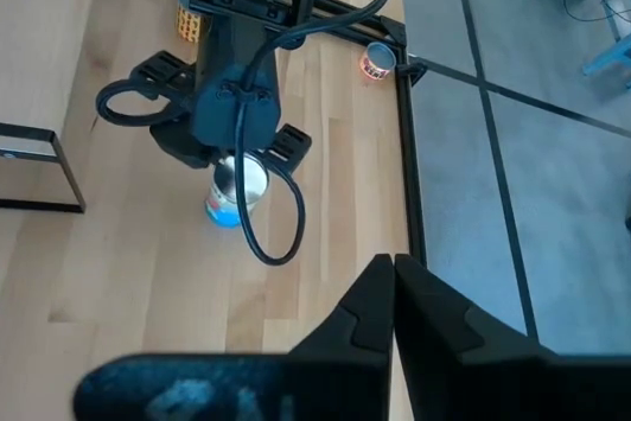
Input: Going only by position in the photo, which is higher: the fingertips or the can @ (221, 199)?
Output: The can @ (221, 199).
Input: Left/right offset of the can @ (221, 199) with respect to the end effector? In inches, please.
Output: Left 6.6 inches.
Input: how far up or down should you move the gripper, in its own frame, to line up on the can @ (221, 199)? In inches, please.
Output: Down 4.1 inches.
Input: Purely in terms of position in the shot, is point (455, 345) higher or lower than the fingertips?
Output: Lower.
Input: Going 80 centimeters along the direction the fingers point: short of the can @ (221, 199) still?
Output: No.
